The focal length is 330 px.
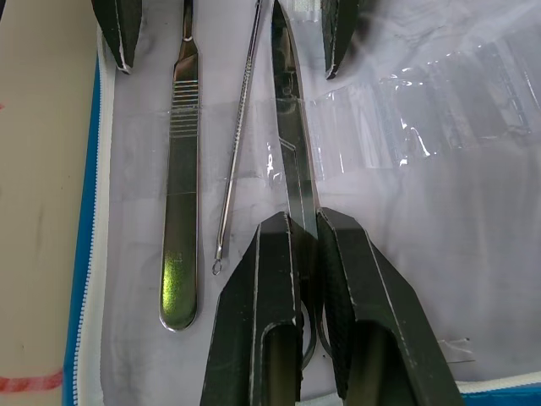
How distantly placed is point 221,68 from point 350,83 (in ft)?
0.153

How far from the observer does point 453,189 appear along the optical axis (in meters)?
0.098

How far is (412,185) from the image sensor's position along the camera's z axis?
100 millimetres

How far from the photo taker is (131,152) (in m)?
0.111

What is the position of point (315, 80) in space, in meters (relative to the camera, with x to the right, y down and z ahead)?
(0.016, -0.042, 0.117)

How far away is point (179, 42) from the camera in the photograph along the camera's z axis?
12.4 cm

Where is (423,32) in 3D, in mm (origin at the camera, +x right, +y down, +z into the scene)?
(54, -59, 115)

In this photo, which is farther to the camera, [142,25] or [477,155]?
[142,25]

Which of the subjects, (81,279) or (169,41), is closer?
(81,279)

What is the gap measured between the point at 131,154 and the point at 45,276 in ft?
0.146

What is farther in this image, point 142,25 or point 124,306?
point 142,25

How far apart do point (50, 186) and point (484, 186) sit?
0.133 meters

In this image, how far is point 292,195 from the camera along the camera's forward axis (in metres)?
0.104

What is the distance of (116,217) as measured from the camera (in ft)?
0.339

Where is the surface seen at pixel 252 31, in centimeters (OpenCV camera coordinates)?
(-0.6, -6.3, 12.3)

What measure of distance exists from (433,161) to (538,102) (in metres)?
0.037

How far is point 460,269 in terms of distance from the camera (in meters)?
0.091

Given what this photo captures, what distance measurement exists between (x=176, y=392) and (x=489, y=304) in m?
0.087

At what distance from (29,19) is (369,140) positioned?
0.435 ft

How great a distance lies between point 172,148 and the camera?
0.111 m

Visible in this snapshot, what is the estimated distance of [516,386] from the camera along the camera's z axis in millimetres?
80
